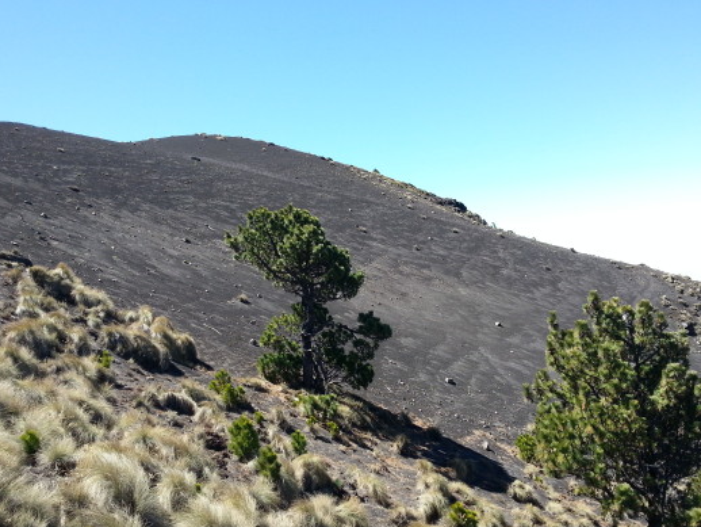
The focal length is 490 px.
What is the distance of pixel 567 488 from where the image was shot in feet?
65.4

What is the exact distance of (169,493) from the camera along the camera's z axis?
717 centimetres

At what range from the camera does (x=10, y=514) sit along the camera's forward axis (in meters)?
5.32

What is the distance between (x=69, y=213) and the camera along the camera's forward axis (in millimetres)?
34175

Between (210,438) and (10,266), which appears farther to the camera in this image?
(10,266)

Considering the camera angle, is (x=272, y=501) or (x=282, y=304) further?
(x=282, y=304)

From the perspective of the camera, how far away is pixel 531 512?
49.1 ft

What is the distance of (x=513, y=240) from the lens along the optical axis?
5963 centimetres

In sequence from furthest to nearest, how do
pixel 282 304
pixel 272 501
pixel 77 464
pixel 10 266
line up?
pixel 282 304 > pixel 10 266 > pixel 272 501 > pixel 77 464

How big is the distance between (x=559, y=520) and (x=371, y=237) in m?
36.5

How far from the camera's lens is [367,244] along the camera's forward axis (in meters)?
47.9

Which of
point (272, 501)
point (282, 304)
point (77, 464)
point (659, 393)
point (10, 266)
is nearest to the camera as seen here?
point (77, 464)

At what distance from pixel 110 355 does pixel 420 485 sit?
10132mm

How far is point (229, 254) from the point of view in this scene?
37.6 metres

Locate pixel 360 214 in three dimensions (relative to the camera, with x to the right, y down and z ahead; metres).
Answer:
(1.19, -5.53, 56.10)

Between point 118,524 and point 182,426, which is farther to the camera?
point 182,426

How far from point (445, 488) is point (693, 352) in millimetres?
34077

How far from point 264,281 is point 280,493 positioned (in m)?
25.1

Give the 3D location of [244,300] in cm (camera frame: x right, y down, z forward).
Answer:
(-640, 223, 2960)

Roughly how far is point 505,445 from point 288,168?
2130 inches

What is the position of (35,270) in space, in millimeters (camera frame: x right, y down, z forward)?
(-12338, 286, 19550)

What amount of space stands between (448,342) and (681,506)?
21.7 metres

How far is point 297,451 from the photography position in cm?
1228
